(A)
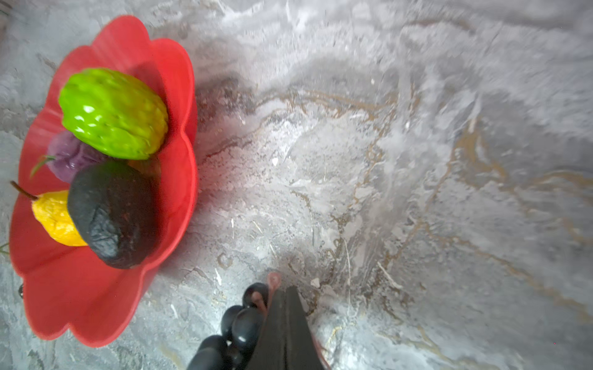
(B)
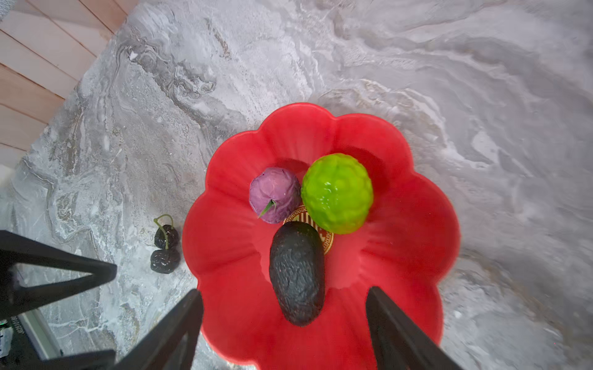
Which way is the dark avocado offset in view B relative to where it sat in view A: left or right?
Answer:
Right
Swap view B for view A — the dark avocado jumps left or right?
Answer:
Left
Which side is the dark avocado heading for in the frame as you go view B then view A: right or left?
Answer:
Left
